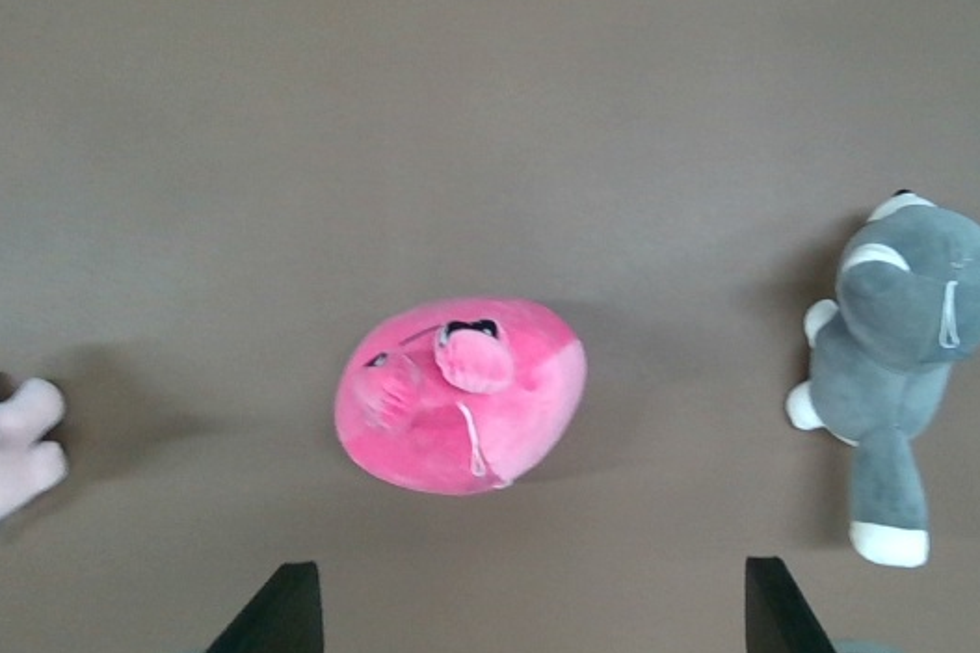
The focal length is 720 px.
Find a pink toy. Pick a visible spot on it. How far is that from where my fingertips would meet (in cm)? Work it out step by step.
Where the fingertips would meet: pixel (533, 572), depth ≈ 16.4 cm
Pink toy: pixel (458, 391), depth ≈ 46.9 cm
Ahead = object depth - fingertip depth = 46.9 - 16.4 = 30.5 cm
Right of the fingertips ≈ -6.9 cm
Down from the fingertips ≈ -0.7 cm
Straight-line distance = √(ahead² + right² + down²) = √(30.5² + (-6.9)² + (-0.7)²) = 31.3 cm
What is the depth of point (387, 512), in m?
0.625
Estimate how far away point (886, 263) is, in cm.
47.4
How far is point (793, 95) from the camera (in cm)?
62.1
